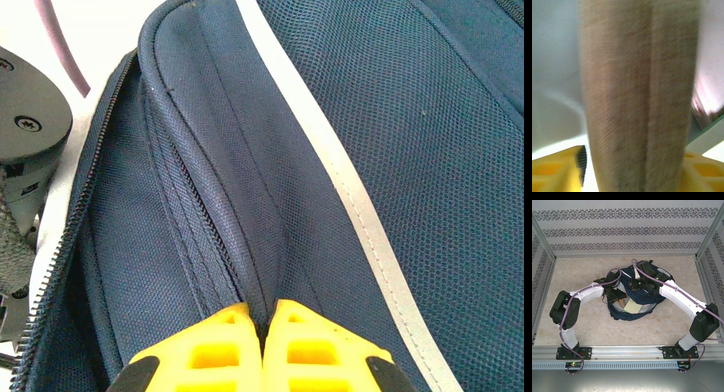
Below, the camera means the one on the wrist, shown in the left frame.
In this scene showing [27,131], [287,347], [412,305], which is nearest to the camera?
[287,347]

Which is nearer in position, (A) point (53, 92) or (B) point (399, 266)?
(A) point (53, 92)

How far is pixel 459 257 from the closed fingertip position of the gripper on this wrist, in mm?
96

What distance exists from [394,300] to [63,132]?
0.447ft

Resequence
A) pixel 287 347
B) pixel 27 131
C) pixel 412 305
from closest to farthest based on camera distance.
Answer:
pixel 287 347 → pixel 27 131 → pixel 412 305

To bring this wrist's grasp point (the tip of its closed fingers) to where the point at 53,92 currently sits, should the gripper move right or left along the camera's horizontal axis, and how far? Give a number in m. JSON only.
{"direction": "left", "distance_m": 0.070}

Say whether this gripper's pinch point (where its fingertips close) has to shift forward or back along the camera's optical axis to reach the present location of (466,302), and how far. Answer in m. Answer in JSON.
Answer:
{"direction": "forward", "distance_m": 0.040}

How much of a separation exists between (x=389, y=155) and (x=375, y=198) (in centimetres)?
2.1

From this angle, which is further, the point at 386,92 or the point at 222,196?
the point at 386,92

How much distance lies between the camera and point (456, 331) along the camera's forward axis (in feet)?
0.429

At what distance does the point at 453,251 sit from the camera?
0.138 metres

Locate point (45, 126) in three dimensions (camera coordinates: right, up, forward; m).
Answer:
(-0.065, 0.022, 0.095)

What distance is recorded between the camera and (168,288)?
0.355ft

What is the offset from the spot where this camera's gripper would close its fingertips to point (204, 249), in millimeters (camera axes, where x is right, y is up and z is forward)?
(-19, 20, 7)

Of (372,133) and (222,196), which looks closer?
(222,196)

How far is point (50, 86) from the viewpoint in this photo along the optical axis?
0.107 metres

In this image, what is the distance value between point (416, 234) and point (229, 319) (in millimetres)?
97

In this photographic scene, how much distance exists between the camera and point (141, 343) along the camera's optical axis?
0.105 metres

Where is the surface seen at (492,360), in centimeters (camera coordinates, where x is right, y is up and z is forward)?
(9.2, -6.5, 12.7)

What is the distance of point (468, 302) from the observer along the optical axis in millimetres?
133

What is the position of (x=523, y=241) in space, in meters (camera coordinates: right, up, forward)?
(0.115, -0.019, 0.140)

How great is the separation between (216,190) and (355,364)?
0.056 meters

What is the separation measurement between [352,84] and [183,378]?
13.6 cm

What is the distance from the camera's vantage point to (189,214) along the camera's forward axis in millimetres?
103

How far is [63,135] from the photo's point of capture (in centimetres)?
9.7

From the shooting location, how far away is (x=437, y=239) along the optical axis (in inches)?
5.50

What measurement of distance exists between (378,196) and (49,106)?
128 mm
